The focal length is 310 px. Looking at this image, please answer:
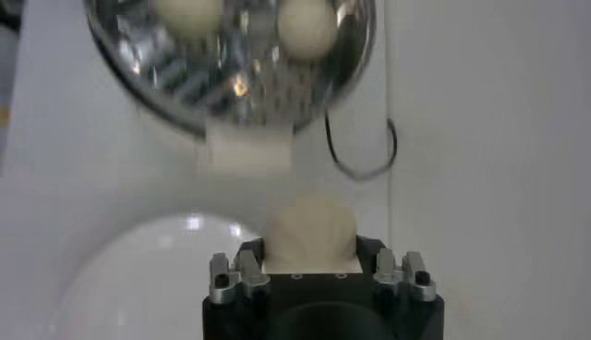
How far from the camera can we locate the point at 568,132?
528 millimetres

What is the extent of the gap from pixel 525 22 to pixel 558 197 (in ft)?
0.987

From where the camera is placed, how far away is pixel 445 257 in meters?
0.459

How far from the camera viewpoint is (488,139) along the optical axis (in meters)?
0.497

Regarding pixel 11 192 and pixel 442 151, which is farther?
pixel 442 151

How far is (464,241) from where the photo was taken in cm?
46.2

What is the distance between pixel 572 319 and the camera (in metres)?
0.479

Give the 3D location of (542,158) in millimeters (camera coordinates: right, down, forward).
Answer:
(407, -25, 507)

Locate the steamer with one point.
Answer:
(186,84)

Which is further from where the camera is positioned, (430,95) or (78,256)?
(430,95)

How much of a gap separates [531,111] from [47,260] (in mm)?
739

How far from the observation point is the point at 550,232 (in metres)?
0.489

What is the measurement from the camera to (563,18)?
1.790 ft

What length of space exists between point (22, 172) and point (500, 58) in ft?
2.333

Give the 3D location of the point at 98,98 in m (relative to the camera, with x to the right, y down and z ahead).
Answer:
(-0.257, -0.096, 0.390)

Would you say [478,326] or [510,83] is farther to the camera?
[510,83]

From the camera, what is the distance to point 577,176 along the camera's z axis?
516 mm

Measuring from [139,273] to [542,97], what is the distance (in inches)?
26.86
